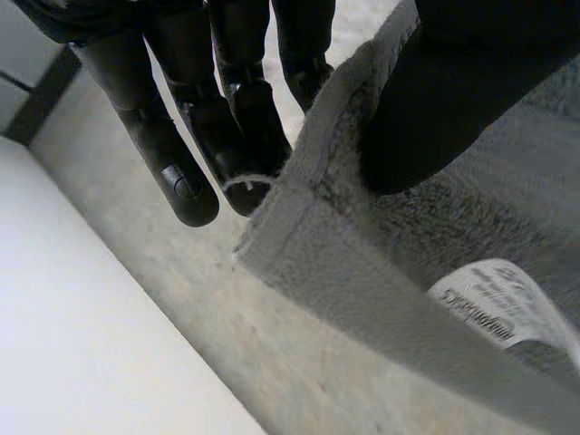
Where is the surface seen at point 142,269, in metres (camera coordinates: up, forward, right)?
(-0.107, 0.772, -0.323)

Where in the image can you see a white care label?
[498, 309]

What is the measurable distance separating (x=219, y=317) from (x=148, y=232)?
284 millimetres

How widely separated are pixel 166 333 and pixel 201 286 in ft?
0.346

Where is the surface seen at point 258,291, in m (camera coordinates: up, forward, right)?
(-0.126, 0.633, -0.057)

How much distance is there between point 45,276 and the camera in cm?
58.5

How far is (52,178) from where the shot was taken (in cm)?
99.9

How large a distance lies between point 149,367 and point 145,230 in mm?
357

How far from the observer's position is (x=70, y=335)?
0.498m

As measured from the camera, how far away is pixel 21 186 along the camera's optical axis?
83.5 cm

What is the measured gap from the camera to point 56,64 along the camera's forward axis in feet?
3.489

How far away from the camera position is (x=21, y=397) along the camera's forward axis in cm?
37.8

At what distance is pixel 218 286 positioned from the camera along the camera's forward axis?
0.673 metres

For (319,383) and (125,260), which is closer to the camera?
(319,383)

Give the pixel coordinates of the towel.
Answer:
[408,236]

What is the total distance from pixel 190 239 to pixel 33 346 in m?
0.338

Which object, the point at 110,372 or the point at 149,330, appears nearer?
the point at 110,372

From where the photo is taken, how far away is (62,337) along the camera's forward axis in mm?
487

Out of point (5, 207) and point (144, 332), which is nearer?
point (144, 332)
